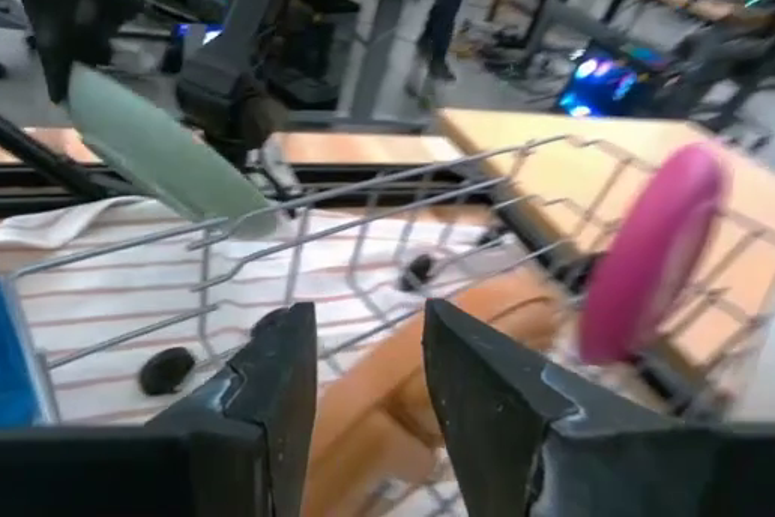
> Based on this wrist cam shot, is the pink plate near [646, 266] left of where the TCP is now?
no
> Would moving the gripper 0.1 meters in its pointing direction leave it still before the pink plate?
yes
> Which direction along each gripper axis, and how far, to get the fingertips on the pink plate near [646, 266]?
0.204 meters to the right / 0.072 meters down / 0.199 meters forward
